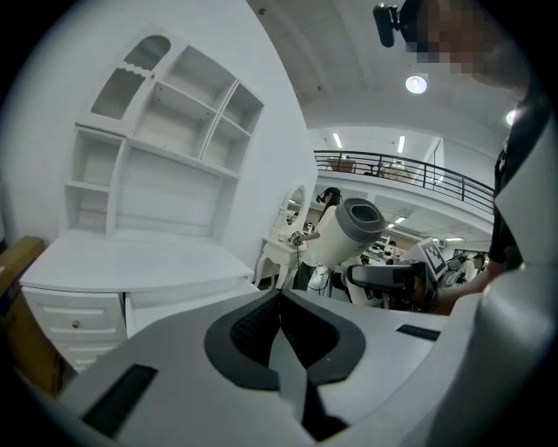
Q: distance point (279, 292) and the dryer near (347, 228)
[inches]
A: 4.5 in
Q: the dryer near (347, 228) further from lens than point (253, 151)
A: no
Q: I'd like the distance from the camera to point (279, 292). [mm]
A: 99 mm
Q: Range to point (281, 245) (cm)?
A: 148.9 cm
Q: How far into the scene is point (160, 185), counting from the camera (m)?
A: 0.677 m
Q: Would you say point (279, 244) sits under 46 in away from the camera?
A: no
